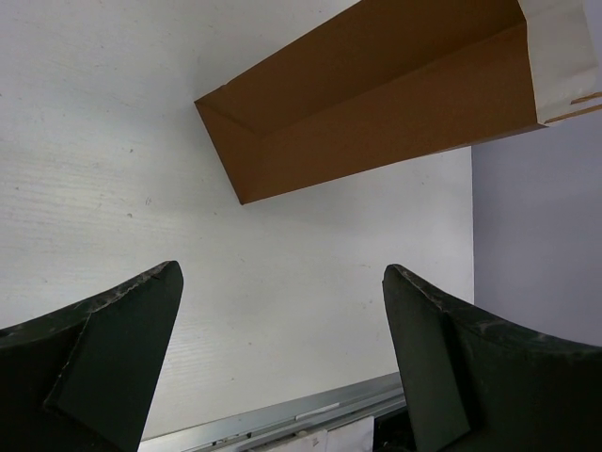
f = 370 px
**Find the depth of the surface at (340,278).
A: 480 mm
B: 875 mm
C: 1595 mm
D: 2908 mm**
A

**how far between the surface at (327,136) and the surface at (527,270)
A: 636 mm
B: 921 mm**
A

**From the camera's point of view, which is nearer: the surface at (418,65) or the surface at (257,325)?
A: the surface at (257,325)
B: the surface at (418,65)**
B

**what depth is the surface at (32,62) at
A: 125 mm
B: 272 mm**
B

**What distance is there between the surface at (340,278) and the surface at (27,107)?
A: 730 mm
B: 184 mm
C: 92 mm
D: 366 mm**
D

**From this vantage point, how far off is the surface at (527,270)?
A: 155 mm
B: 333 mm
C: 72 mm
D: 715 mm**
D

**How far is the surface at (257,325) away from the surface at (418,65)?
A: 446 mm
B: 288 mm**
B

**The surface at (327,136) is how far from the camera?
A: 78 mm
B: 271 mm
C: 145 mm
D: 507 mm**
B

